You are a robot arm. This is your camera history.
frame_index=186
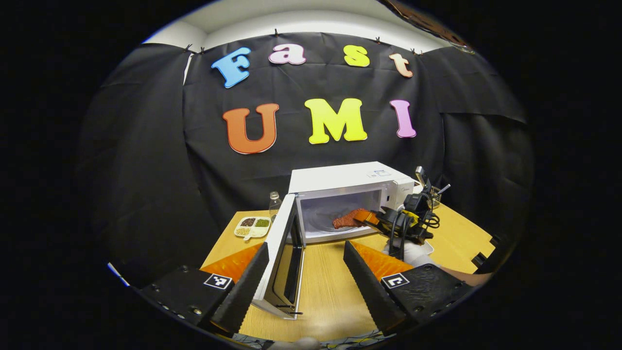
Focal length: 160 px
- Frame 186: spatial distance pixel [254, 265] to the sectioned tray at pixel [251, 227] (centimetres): 56.4
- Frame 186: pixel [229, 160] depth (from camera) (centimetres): 73.5
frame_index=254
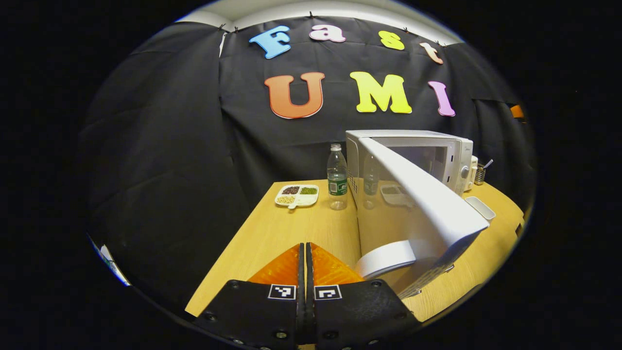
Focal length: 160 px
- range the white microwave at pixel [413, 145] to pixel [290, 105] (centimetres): 58.8
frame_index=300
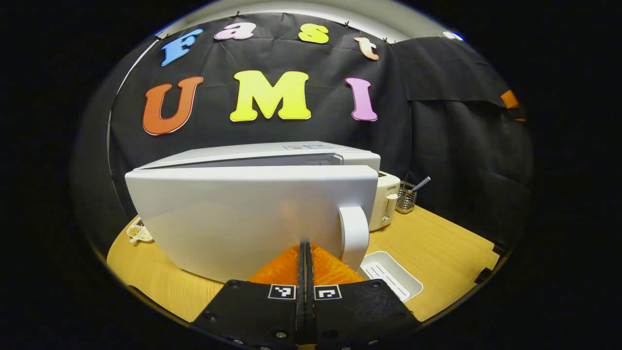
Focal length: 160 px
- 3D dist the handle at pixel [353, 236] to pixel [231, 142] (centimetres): 58.2
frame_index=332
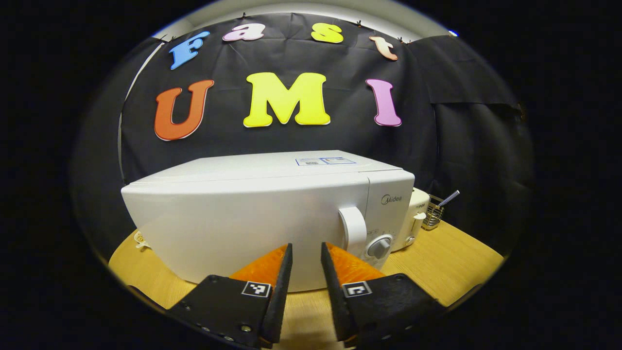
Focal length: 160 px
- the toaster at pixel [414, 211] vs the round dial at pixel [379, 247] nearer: round dial
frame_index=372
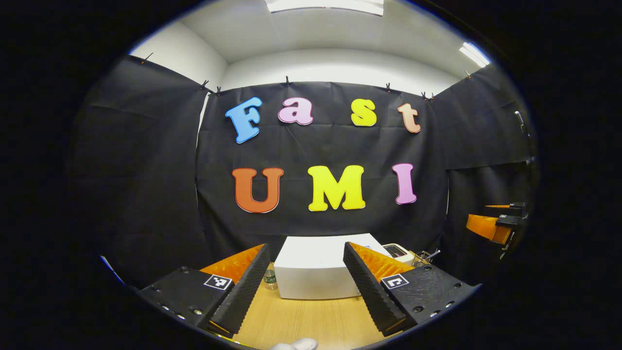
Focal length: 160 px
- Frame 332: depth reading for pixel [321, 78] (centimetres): 54.7
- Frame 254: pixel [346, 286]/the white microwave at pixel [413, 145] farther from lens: white microwave at pixel [413, 145]
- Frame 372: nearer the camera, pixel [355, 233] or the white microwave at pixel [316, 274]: white microwave at pixel [316, 274]
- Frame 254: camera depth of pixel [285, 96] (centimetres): 66.0
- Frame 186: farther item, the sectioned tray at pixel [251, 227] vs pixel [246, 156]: pixel [246, 156]
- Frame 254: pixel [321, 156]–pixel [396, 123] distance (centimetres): 46.6
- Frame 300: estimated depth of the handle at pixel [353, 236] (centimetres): 11.4
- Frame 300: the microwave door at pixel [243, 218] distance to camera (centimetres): 12.3
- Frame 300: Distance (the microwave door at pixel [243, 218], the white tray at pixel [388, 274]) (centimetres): 28.8
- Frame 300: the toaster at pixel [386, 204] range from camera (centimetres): 34.0
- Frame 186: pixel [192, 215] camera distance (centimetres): 65.0
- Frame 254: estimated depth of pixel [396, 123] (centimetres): 69.5
